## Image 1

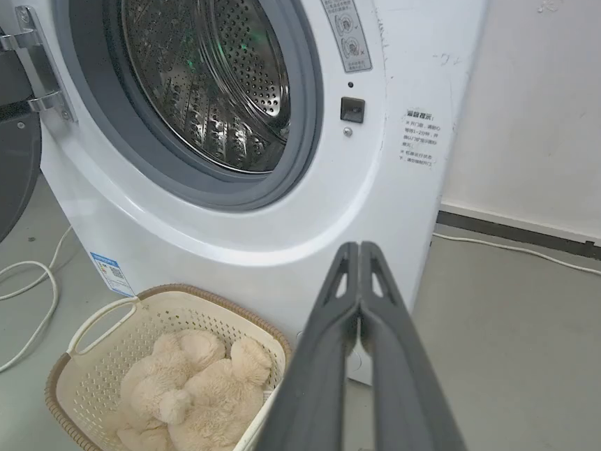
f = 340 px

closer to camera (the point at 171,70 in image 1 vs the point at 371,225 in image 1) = point at 371,225 in image 1
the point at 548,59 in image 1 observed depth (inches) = 24
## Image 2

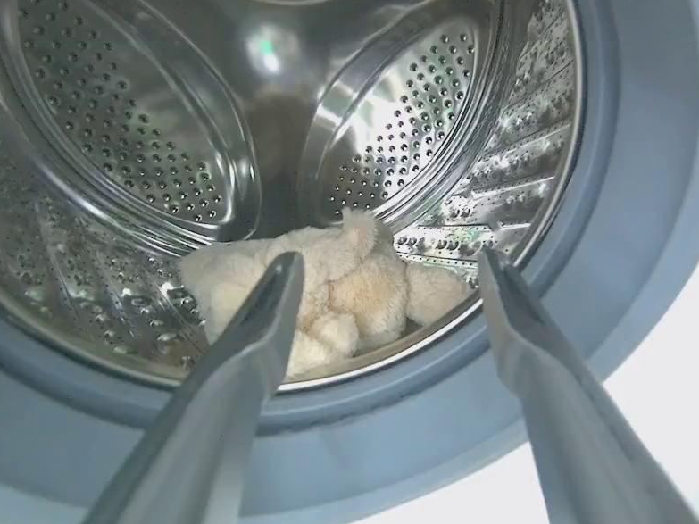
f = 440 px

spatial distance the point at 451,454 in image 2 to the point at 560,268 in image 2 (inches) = 5
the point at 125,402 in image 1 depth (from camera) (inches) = 20
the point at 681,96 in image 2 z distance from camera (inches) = 6
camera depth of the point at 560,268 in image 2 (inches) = 10
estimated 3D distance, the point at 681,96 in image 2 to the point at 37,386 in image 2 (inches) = 11
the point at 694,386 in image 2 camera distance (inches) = 9
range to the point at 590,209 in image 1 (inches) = 28
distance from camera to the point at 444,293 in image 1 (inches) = 29
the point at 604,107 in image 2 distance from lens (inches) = 7
